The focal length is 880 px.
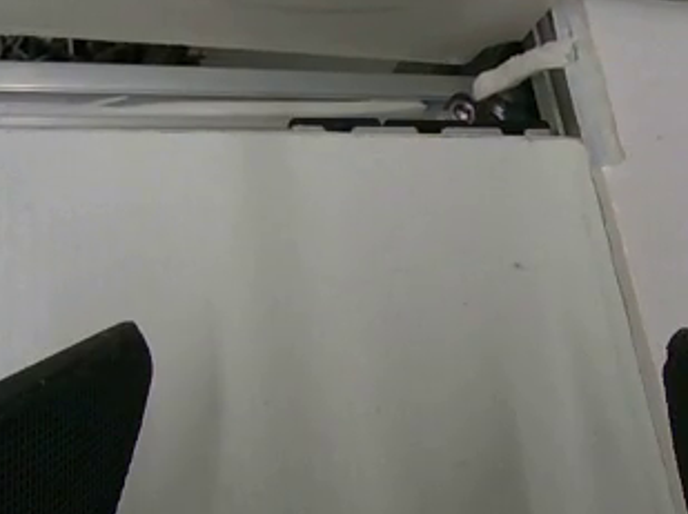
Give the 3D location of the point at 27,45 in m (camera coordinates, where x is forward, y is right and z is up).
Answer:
(0.272, -0.094, 0.063)

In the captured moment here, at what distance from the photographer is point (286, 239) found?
0.764 ft

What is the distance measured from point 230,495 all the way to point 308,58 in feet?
0.499

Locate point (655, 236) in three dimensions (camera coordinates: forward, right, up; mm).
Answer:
(258, 95, 6)

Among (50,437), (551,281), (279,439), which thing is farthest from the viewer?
(551,281)

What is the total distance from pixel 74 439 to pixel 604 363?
0.161m

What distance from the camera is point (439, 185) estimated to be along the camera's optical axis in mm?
252

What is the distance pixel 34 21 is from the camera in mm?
262

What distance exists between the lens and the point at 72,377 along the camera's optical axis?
5.00 inches

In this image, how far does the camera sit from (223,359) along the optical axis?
21.6 centimetres

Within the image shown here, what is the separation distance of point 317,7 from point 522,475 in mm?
151

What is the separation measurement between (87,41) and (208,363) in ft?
0.391

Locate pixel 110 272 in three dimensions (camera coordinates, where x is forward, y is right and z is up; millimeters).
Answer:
(217, -55, -4)

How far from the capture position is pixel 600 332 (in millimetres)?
246

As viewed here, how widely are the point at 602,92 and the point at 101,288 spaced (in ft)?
0.540

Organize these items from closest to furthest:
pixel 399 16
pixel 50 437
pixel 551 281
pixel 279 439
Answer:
pixel 50 437, pixel 279 439, pixel 551 281, pixel 399 16

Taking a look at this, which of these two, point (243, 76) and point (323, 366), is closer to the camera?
point (323, 366)

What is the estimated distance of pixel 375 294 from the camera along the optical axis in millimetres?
233

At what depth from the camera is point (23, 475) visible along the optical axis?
4.44 inches

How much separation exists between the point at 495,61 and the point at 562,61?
3.0cm

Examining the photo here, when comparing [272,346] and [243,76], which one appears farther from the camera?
[243,76]

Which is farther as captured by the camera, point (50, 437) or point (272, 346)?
point (272, 346)

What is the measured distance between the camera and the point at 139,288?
0.714ft
